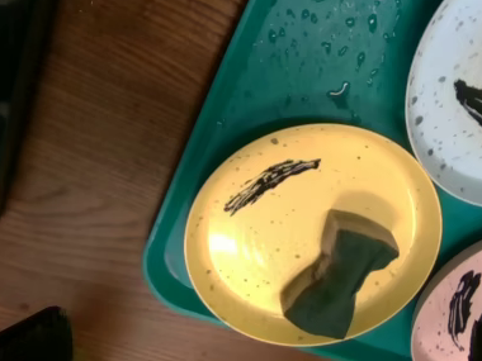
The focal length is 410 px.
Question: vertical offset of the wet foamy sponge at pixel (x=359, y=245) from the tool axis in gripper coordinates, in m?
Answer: 0.089 m down.

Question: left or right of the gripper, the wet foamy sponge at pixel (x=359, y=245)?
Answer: Right.

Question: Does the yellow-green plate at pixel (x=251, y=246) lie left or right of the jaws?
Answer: Left.

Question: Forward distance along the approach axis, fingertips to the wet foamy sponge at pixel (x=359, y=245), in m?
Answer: 0.165 m.

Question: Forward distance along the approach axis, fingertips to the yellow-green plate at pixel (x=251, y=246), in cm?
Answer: 18.7 cm.

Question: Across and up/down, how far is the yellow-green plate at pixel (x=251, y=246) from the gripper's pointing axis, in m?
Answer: 0.015 m left, 0.105 m down.

